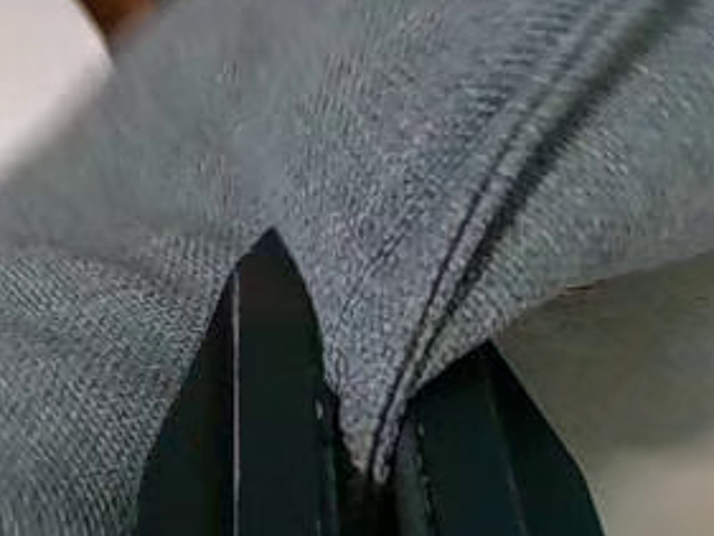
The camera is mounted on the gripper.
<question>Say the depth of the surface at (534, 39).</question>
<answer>82 millimeters</answer>
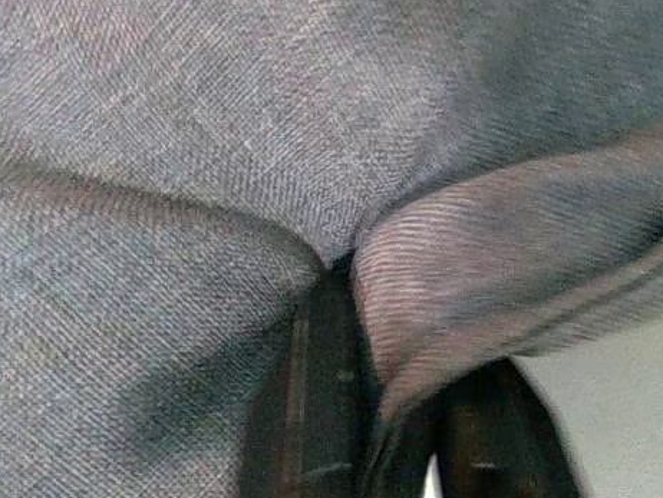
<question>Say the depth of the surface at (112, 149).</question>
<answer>87 millimeters</answer>
